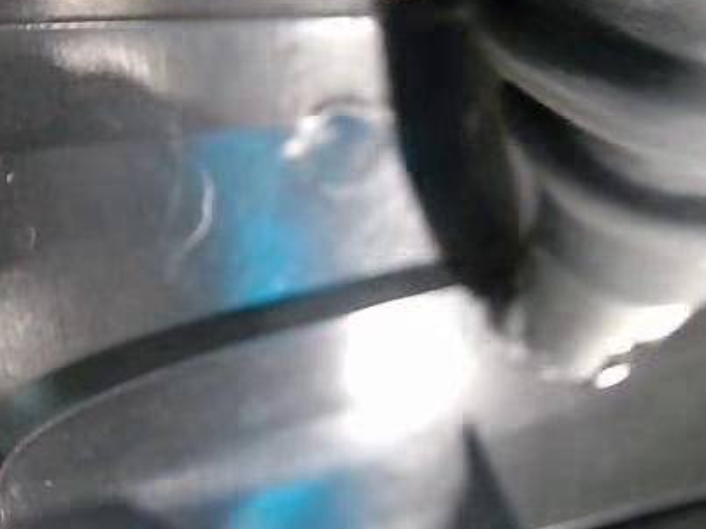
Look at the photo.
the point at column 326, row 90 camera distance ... 8.6 centimeters
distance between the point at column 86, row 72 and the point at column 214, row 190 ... 2.9 centimeters
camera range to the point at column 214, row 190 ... 10.0 centimeters
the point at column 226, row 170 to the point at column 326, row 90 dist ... 2.2 centimeters
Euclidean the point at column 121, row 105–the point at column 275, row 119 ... 2.3 centimeters
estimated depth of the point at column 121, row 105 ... 8.1 centimeters
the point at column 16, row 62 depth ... 7.5 centimeters
